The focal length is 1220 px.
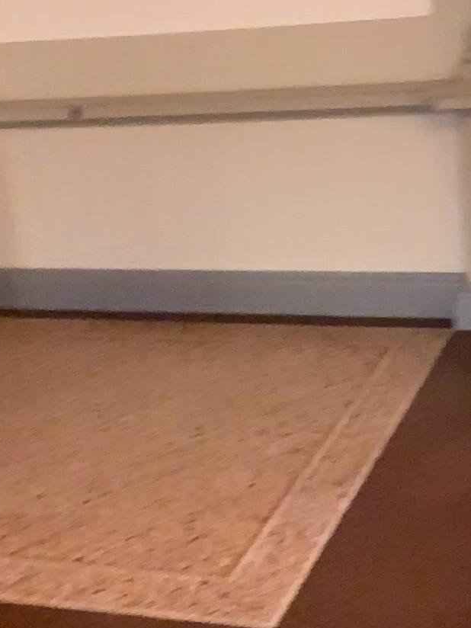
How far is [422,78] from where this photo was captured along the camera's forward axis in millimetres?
4321

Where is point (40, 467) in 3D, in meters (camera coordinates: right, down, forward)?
(-0.59, 0.46, 3.69)

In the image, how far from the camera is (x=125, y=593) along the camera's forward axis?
9.65ft

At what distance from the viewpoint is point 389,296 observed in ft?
15.1

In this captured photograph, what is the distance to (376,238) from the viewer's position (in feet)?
15.0

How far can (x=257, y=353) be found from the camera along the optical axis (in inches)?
175

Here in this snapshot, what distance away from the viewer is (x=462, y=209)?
4387mm

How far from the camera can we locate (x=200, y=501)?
11.1 ft

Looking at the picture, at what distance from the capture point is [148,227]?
493 centimetres

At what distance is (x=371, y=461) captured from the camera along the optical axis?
3.49 metres
